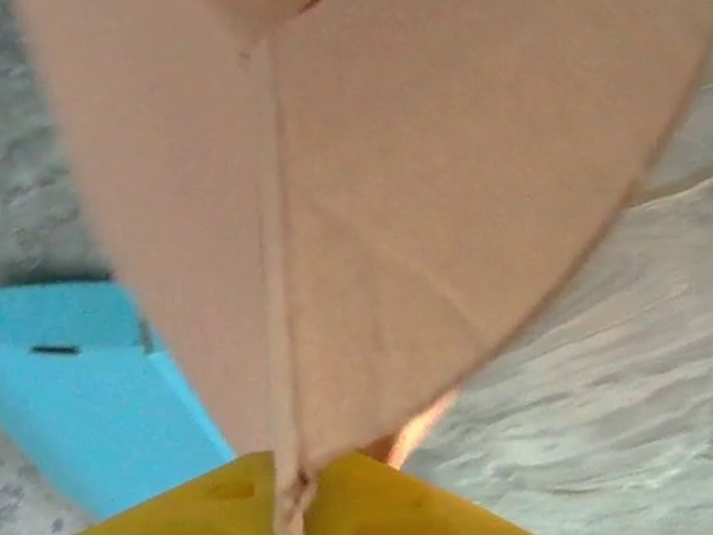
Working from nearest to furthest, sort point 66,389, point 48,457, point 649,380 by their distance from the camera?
point 649,380, point 66,389, point 48,457

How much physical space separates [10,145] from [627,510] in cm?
26.2

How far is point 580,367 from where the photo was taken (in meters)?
0.213

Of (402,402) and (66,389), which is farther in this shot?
(66,389)

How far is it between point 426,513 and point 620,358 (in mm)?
143

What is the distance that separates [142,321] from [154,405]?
52 mm

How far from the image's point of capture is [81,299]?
0.304 meters

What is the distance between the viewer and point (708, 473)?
22.0 cm

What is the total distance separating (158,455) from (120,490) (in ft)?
0.268

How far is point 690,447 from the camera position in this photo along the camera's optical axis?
0.216m

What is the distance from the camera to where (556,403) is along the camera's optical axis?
0.753 feet

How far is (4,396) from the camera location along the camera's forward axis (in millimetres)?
398

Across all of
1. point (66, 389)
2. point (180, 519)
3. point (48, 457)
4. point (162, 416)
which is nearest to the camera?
point (180, 519)

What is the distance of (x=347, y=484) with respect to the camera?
3.18 inches

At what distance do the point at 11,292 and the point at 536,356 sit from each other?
24.7cm

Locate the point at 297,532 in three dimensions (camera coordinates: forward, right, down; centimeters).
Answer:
(6.9, -0.6, 2.5)

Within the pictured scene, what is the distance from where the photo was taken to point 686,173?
156mm

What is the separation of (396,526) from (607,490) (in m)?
0.196

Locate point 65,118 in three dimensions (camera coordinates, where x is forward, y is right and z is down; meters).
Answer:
(0.235, -0.100, -0.051)

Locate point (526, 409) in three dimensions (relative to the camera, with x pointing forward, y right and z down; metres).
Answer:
(0.238, 0.054, 0.045)

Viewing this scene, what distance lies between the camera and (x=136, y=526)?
7.1 centimetres

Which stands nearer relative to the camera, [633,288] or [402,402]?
[402,402]

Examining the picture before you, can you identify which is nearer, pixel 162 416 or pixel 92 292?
pixel 92 292
